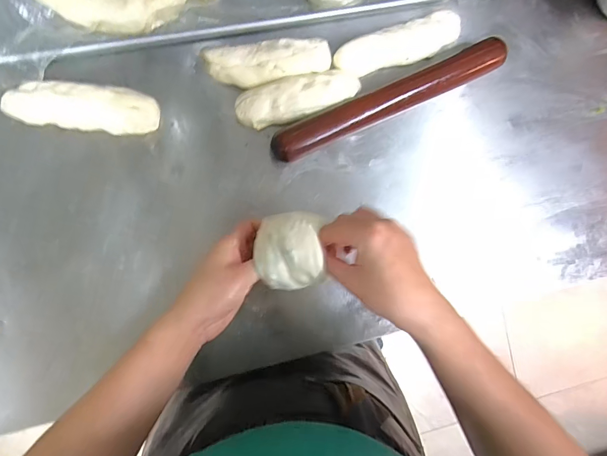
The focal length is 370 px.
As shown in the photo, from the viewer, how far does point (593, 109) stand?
0.532m

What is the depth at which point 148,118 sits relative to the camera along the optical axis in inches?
17.07

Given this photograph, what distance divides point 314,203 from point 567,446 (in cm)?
33.8

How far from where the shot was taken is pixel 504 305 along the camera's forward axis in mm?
1521

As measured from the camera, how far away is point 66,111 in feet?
1.380

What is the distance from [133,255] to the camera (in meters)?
0.442

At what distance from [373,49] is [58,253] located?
457 mm

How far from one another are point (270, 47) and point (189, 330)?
0.335 metres

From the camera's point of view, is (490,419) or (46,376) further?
(46,376)

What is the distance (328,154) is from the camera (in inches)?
18.74

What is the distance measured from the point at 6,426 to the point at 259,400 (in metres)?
0.282

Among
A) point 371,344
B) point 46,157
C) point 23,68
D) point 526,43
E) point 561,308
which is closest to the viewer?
point 23,68

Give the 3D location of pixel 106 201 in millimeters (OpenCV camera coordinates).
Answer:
(-236, -32, 440)

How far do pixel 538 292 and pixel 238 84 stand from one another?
1498 millimetres

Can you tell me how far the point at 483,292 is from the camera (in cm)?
157.5

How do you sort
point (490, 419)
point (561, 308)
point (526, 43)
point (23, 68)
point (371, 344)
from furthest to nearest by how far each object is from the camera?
point (561, 308) > point (371, 344) > point (526, 43) > point (23, 68) > point (490, 419)

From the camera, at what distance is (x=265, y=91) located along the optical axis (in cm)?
44.1

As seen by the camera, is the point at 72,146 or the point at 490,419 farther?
the point at 72,146

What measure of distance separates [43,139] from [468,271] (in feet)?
5.179

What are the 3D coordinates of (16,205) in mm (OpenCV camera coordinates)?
(-338, -27, 432)

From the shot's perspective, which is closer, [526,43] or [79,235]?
[79,235]

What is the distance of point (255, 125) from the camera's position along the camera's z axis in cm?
45.4

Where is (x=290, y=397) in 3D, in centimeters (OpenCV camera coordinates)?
(-1.5, 18.8, 40.7)
